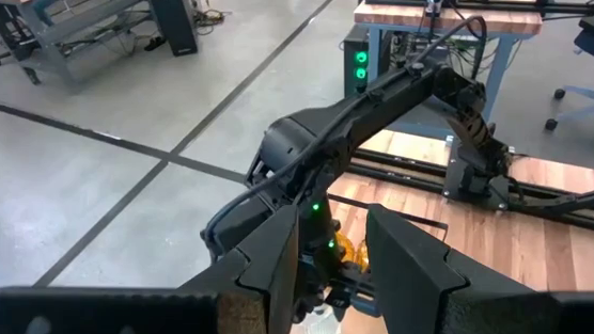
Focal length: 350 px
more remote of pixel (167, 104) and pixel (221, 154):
Pixel (167, 104)
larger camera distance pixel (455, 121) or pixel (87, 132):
Pixel (87, 132)
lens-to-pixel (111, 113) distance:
9 ft
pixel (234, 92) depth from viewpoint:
9 ft
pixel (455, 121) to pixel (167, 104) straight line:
9 ft
